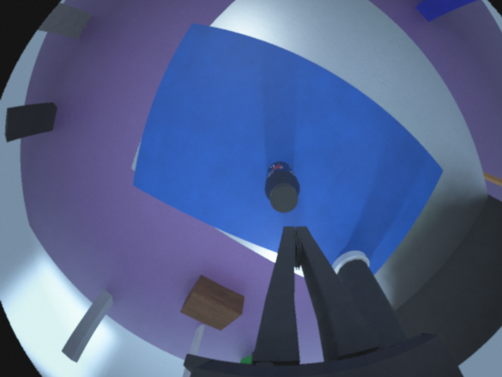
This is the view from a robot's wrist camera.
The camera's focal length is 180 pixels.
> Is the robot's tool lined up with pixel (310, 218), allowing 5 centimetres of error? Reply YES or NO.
NO.
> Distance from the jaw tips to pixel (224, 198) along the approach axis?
17.4 centimetres.
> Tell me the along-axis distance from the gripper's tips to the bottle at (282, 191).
5.8 centimetres.
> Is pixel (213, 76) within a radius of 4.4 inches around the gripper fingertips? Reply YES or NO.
NO.
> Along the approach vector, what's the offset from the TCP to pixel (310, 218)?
17.9 centimetres.
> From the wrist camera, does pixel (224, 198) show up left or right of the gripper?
Left.
